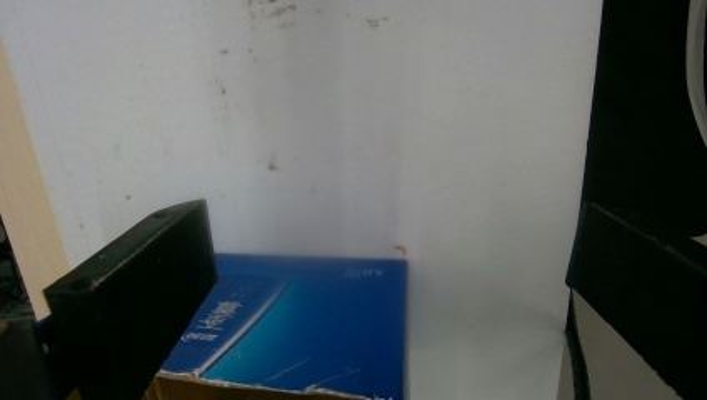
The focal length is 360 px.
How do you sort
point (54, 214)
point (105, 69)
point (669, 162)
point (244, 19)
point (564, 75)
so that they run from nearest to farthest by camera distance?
point (564, 75), point (244, 19), point (105, 69), point (669, 162), point (54, 214)

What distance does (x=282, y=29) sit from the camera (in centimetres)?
29.0

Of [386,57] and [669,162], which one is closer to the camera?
[386,57]

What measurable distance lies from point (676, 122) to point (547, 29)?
0.186 metres

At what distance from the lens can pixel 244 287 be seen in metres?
0.288

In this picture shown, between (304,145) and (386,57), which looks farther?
(304,145)

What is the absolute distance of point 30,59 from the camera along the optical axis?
0.331m

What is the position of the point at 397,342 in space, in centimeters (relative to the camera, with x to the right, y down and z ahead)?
(2.6, 8.4, 21.4)

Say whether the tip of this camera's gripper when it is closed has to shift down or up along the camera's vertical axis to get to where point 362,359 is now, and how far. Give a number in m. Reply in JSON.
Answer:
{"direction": "down", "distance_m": 0.081}

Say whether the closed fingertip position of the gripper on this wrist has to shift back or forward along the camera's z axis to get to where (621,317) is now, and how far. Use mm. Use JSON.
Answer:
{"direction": "back", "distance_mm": 36}

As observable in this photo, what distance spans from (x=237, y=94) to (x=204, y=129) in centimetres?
4.6

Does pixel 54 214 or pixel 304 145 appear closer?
pixel 304 145

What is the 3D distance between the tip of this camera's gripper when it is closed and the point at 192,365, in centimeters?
15.4

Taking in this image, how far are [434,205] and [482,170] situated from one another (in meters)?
0.049

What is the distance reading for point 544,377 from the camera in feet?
1.111

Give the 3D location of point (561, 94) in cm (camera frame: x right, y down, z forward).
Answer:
(15.7, -8.0, 27.2)

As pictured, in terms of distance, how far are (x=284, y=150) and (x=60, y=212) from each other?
0.840ft

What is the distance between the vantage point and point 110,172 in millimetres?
351

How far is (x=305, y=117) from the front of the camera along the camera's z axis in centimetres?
30.6

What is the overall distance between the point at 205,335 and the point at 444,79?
249 millimetres

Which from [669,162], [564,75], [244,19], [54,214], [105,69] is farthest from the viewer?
[54,214]

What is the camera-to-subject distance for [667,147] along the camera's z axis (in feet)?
1.134

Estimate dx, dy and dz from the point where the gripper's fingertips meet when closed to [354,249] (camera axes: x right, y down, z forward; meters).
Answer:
(-0.009, 0.037, 0.219)

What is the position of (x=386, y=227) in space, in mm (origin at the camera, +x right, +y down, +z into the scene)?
(28, 24, 322)

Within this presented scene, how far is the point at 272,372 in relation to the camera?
192 mm

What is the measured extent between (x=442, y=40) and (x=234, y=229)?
0.806 ft

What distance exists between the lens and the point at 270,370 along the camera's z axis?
0.635 ft
